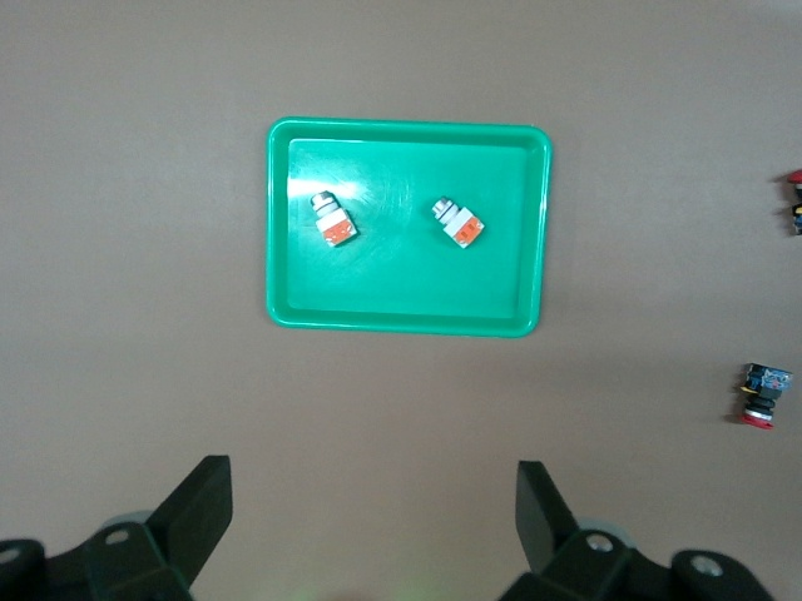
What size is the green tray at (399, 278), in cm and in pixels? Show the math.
Actual size ≈ 33.6 cm
Opposite edges: (268, 221), (544, 232)
Size in pixels = √((544 - 268)² + (232 - 221)²) = 276 px
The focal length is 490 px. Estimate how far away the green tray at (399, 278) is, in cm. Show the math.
Distance = focal length · actual size / size in pixels = 490 · 33.6 / 276 = 59.7 cm
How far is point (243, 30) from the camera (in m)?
0.575
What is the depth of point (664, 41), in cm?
57.3
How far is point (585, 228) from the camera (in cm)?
60.7
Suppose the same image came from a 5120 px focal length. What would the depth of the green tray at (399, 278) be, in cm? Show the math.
Distance = focal length · actual size / size in pixels = 5120 · 33.6 / 276 = 623.3 cm
